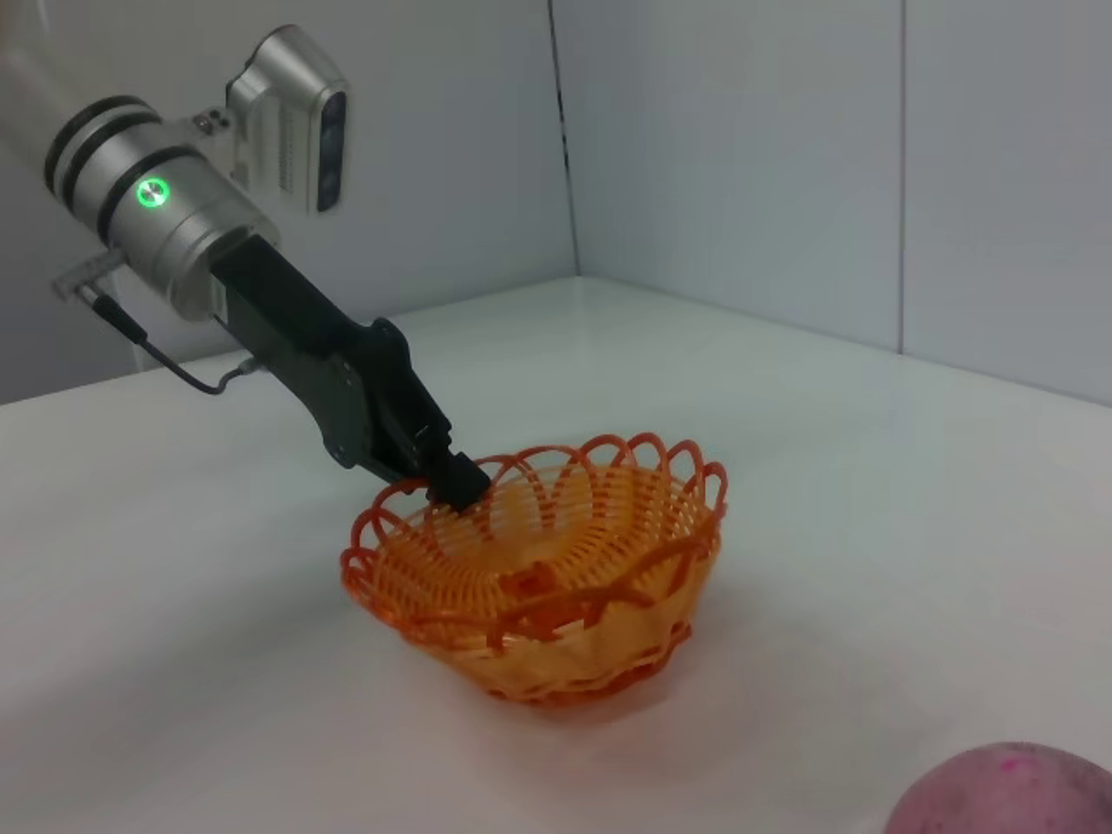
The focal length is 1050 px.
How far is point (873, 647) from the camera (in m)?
0.368
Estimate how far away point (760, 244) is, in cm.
76.7
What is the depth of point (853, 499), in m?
0.481
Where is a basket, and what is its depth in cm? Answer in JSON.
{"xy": [596, 626], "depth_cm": 31.8}
